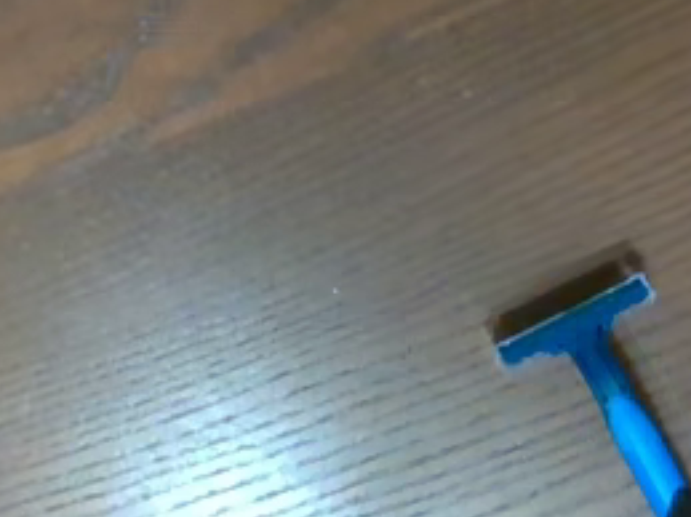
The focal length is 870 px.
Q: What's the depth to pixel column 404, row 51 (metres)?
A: 0.227 m
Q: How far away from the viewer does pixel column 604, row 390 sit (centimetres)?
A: 23.8 cm
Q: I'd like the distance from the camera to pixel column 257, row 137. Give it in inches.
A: 9.1 in
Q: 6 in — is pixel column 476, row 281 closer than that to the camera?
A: no
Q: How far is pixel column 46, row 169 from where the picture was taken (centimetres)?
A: 23.4 cm
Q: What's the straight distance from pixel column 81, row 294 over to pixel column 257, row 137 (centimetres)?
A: 6.8 cm
